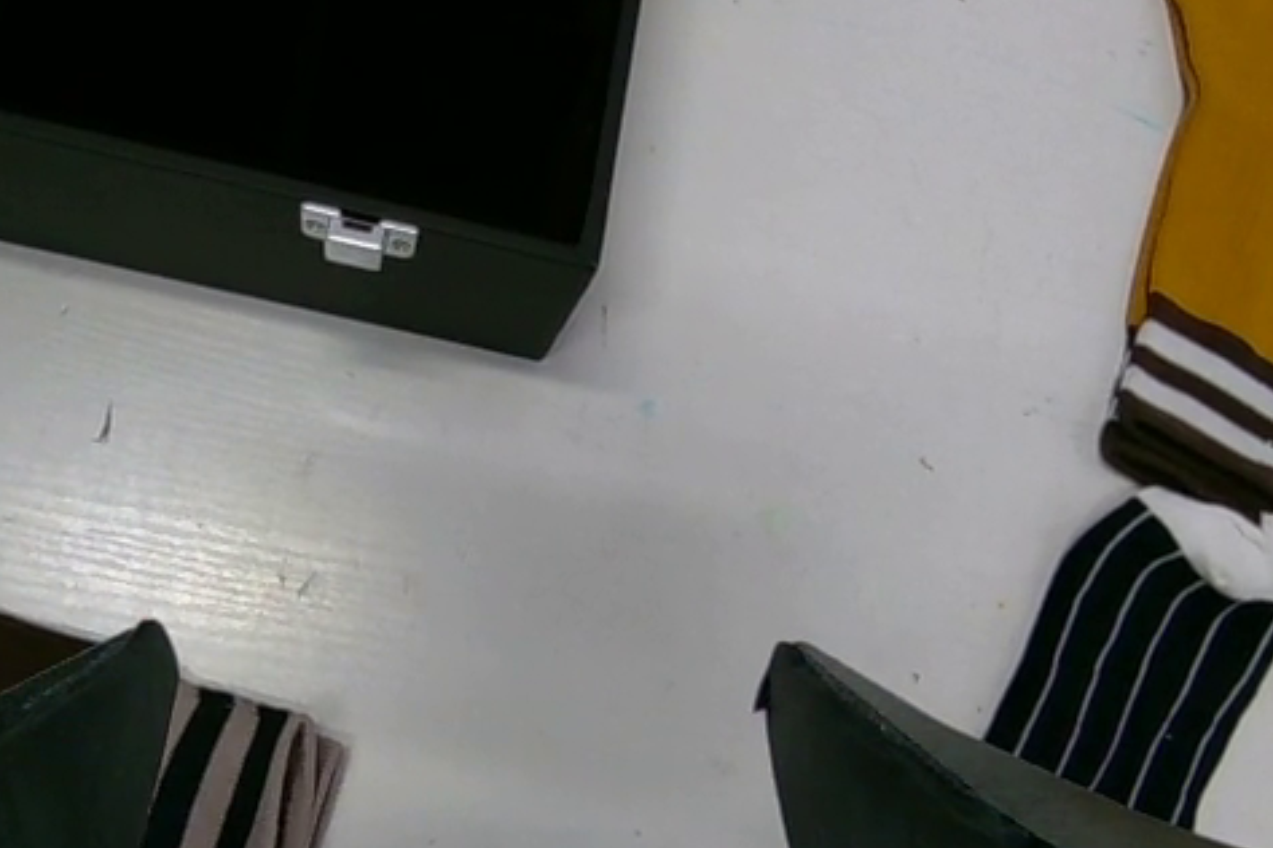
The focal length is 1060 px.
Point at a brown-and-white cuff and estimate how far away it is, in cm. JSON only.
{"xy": [1201, 422], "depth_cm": 38.4}
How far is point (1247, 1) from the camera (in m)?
0.43
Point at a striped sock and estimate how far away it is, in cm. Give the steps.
Position in the image: (1142, 669)
Endpoints: (1040, 609), (1245, 710)
Apparent size = √((1245 - 1040)² + (710 - 609)²) = 229 px
Actual size ≈ 8.4 cm
Distance = focal length × actual size / apparent size = 1060 × 8.4 / 229 = 38.9 cm
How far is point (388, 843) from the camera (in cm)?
31.8
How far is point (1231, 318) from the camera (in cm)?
39.6
